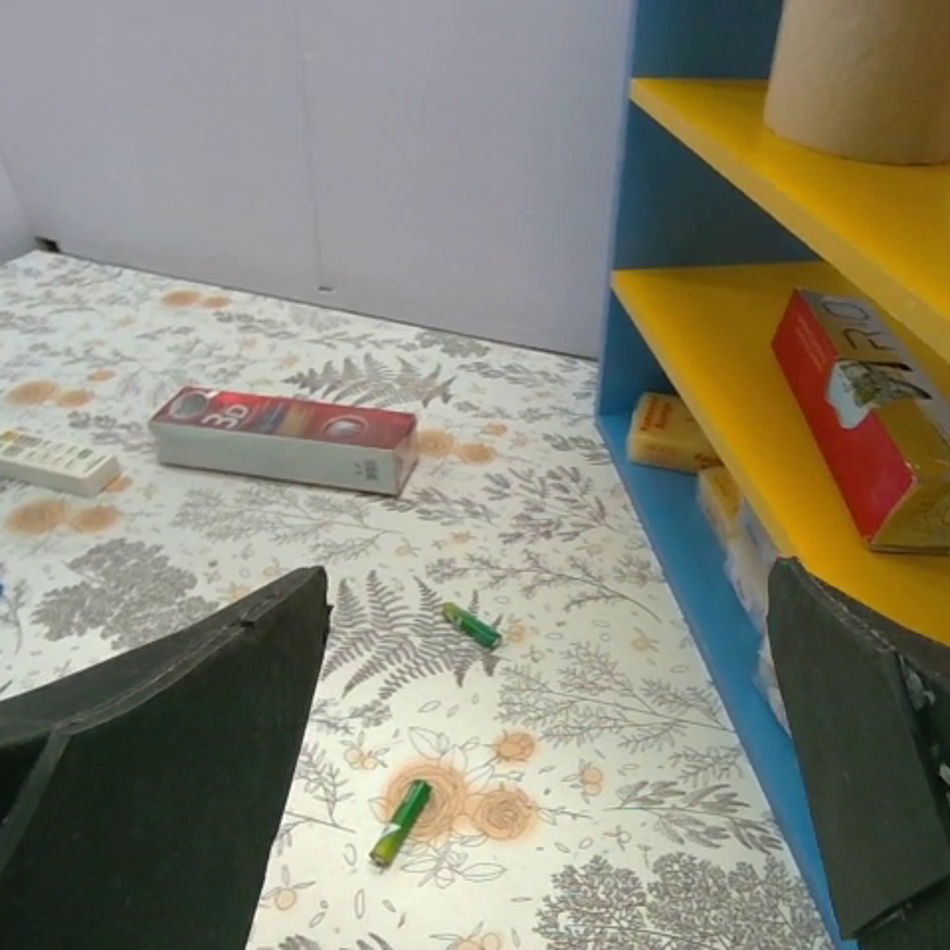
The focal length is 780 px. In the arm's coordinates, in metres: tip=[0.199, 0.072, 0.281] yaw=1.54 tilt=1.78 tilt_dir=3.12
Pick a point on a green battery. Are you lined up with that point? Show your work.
Green battery: at (398, 830)
Going straight down, the gripper lands: below the picture
Error right in the picture ≈ -0.066 m
Error up in the picture ≈ 0.089 m
Picture right, in the arm's axes = (cos(yaw), sin(yaw)) = (cos(1.54), sin(1.54)) = (0.031, 1.000)
Picture up, in the arm's axes = (-sin(yaw), cos(yaw)) = (-1.000, 0.031)
Move = error right · picture right + error up · picture up = -0.066 · (0.031, 1.000) + 0.089 · (-1.000, 0.031) = (-0.091, -0.063) m
Goal = tip + move = (0.199, 0.072) + (-0.091, -0.063) = (0.108, 0.009) m
Length of the move = √((-0.091)² + (-0.063)²) = 0.111 m
Lined up (within 0.02 m)? 0.111 ≥ 0.02, so no
